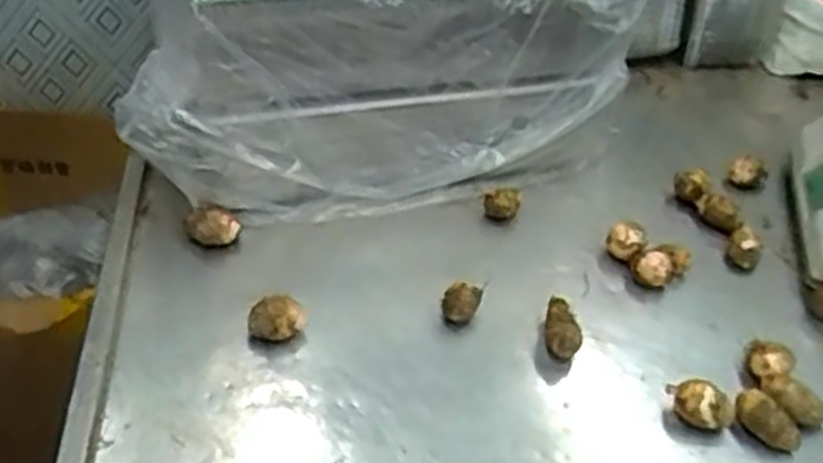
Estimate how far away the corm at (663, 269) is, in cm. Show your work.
Opposite edges: (628, 266), (689, 266)
True span ≈ 6.1 cm
Apparent span = 689 - 628 = 61 px
Focal length ≈ 840 px
Distance from the camera = focal length * true span / apparent span = 840 * 6.1 / 61 = 84.0 cm
